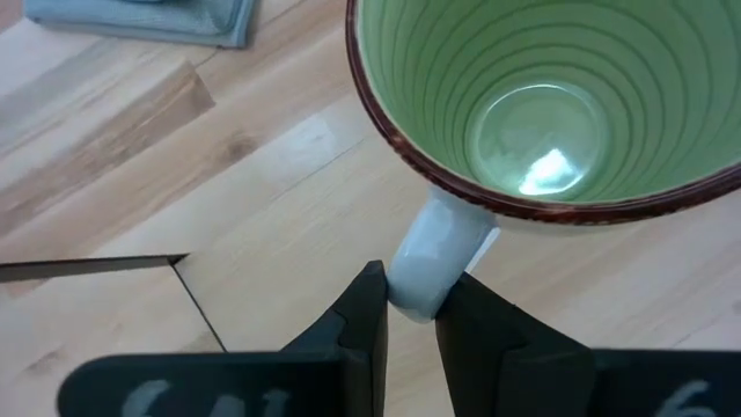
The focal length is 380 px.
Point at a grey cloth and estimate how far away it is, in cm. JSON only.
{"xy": [206, 22], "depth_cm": 25.2}
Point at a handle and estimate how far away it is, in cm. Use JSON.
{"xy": [454, 232], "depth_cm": 8.2}
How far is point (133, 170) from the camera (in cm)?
26.5
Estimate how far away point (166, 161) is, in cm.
26.5
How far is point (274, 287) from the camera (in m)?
0.21
